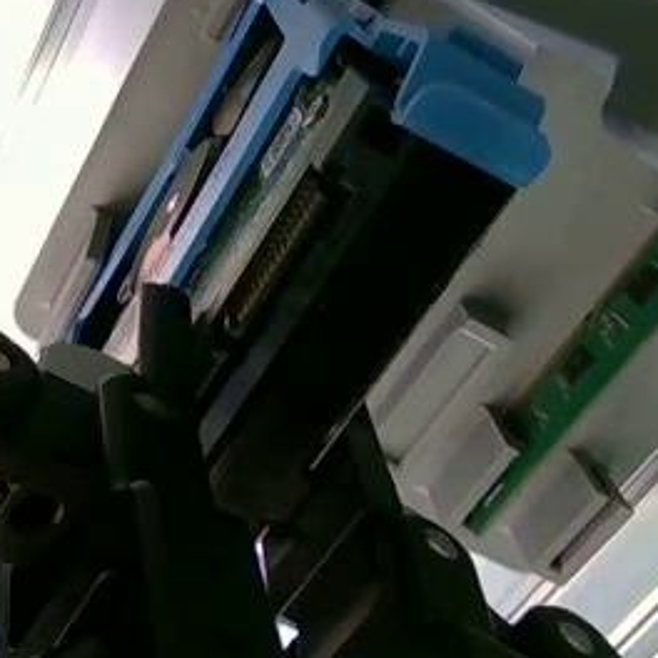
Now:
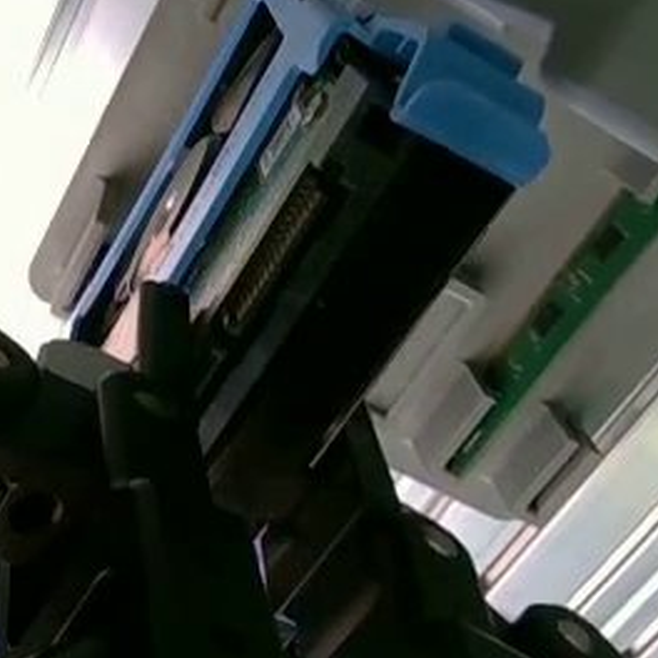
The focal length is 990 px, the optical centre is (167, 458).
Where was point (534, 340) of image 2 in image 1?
[562, 386]
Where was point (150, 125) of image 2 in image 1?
[149, 143]
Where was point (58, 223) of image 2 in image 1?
[49, 250]
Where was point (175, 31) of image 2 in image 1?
[176, 49]
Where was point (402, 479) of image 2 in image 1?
hidden
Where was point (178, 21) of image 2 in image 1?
[179, 38]
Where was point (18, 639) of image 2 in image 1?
on the gripper
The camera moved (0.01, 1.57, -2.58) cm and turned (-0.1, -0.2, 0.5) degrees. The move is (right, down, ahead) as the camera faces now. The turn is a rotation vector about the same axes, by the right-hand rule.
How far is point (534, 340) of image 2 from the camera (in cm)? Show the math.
Match in image 1: (562, 386)
Lens distortion: small
Corrected for the turn = (562, 386) rotated by (0.1, 0.2, -0.5) degrees = (565, 381)
Parallax in y = 381 − 340 = 41 px
Pixels from centre = 381 − 458 = -77 px
Depth = (focal length × move down − pixels from centre × move ahead) / parallax = (990 × 1.57 − (-77) × (-2.58)) / 41 = (1554.3 − 198.66) / 41 = 1355.64 / 41 = 33.1 cm
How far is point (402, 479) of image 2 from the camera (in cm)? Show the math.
Match in image 1: hidden, so can't triangulate
Estimated depth ≈ 37.5 cm
